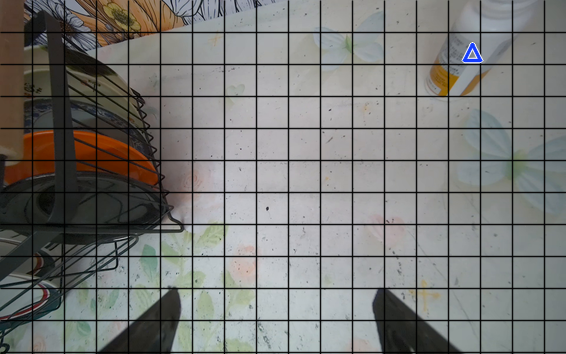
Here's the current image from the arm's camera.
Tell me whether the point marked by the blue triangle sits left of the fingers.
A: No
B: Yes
A
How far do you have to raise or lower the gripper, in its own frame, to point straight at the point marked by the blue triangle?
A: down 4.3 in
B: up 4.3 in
B
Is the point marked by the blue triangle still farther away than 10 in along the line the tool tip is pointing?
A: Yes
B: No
B
